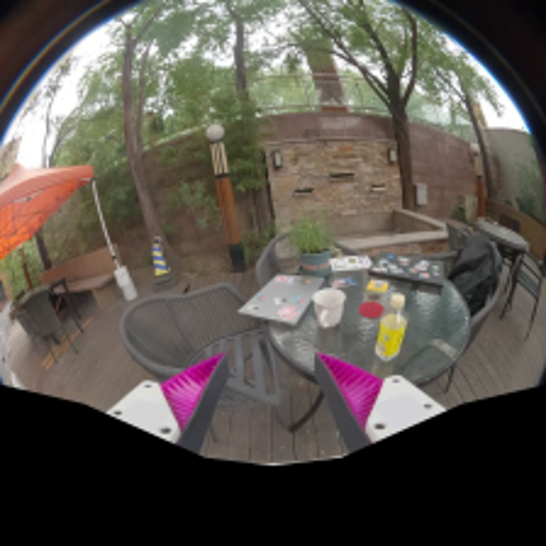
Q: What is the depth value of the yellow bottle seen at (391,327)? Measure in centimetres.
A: roughly 40.3 cm
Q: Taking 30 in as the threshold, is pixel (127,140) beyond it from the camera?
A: yes
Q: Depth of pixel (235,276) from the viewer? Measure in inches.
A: roughly 122.3 in
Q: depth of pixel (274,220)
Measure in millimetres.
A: roughly 3563 mm
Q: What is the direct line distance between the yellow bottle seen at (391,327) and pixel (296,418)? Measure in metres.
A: roughly 1.021 m
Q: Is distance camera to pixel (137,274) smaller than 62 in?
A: no
